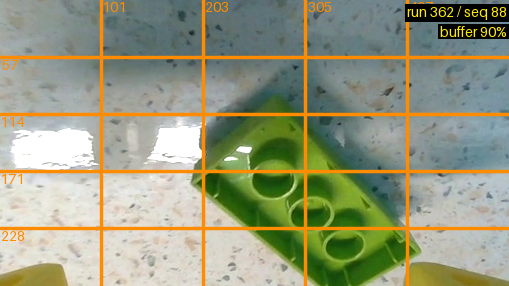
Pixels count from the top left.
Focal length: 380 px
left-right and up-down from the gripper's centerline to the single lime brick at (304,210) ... 2.1 cm right / 0.5 cm up
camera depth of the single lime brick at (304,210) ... 11.0 cm
